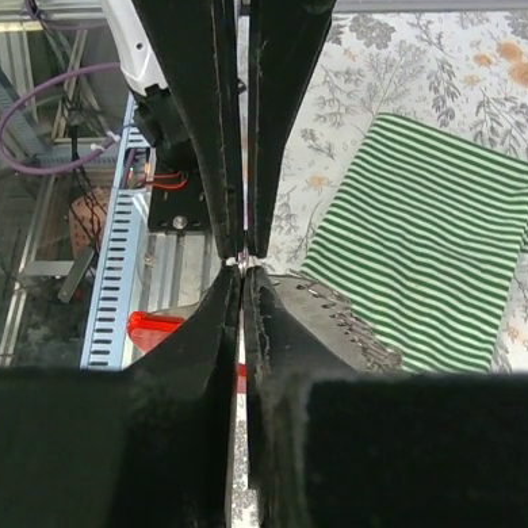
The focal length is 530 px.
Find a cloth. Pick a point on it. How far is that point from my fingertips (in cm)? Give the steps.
Where the fingertips would meet: at (244, 275), depth: about 14.9 cm
Cloth: at (421, 236), depth: about 53.9 cm
Ahead = object depth - fingertip depth = 53.9 - 14.9 = 39.0 cm
Right of the fingertips: about 17.8 cm
Down from the fingertips: about 0.9 cm
Distance = sqrt(ahead^2 + right^2 + down^2) = sqrt(39.0^2 + 17.8^2 + 0.9^2) = 42.9 cm
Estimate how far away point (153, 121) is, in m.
0.49
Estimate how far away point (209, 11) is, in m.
0.10
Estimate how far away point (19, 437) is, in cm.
3.2
